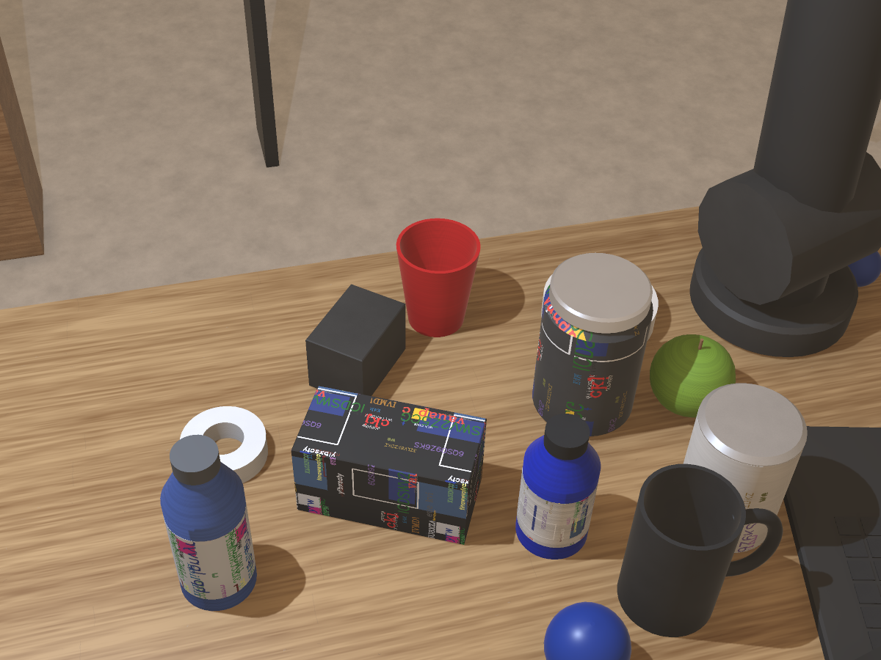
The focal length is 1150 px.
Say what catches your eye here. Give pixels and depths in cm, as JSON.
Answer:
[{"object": "can", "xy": [749, 446], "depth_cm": 76.8}, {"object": "box", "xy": [389, 464], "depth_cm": 79.8}]

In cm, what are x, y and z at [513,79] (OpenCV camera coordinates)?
(19.0, -65.2, 298.9)

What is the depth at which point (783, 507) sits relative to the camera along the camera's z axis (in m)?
0.87

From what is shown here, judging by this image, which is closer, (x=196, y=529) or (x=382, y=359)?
(x=196, y=529)

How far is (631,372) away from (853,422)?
205 mm

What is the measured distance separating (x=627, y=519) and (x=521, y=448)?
3.96 inches

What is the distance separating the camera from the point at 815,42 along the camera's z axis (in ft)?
2.69

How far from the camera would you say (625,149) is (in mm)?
2786

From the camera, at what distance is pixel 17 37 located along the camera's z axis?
3068 mm

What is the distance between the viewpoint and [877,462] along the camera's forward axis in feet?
2.91

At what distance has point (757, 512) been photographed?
0.75m

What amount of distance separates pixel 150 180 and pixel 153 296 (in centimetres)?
172.0

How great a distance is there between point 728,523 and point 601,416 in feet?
0.51

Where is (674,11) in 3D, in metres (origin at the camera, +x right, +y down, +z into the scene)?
(0.663, -0.904, 3.258)

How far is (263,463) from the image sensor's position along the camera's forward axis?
34.72 inches

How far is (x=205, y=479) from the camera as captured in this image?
712 mm

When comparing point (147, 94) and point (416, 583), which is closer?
point (416, 583)

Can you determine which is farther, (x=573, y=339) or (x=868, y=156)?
(x=868, y=156)
